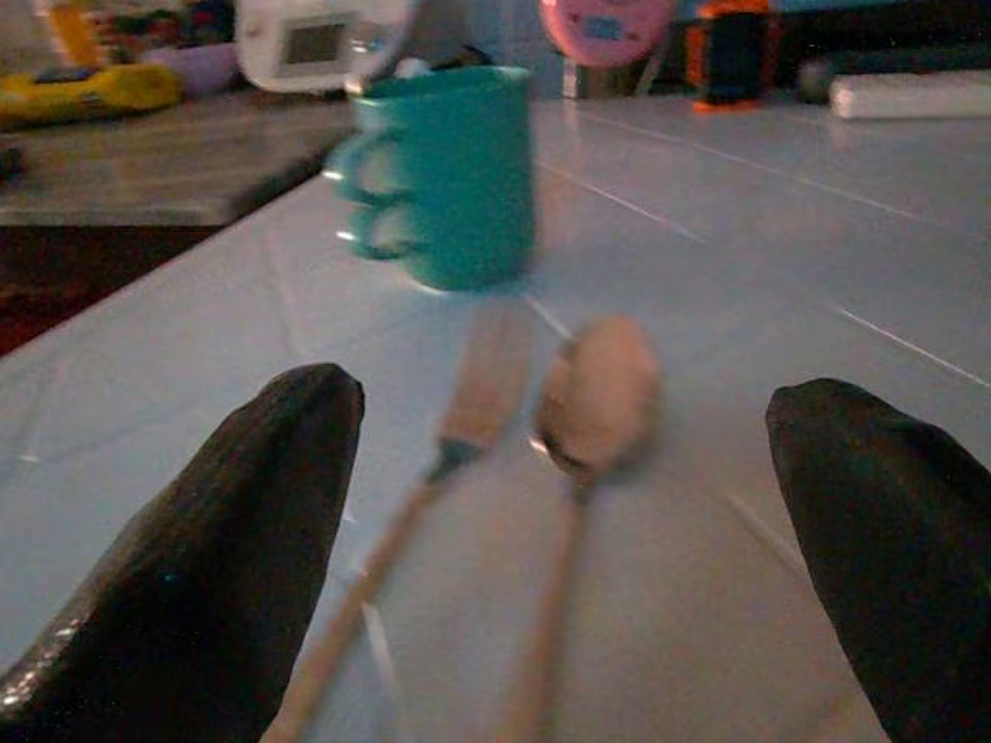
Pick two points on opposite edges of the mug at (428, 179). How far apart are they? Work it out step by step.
Real size ≈ 8.6 cm
Endpoints: (337, 183), (532, 176)
Apparent size = √((532 − 337)² + (183 − 176)²) = 195 px
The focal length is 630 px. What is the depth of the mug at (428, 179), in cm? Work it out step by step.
Depth = focal length × real size ÷ apparent size = 630 × 8.6 ÷ 195 = 27.8 cm
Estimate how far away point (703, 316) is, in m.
0.261
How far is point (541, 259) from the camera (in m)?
0.328
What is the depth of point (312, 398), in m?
0.085
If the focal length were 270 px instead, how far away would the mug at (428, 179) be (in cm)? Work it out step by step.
Depth = focal length × real size ÷ apparent size = 270 × 8.6 ÷ 195 = 11.9 cm
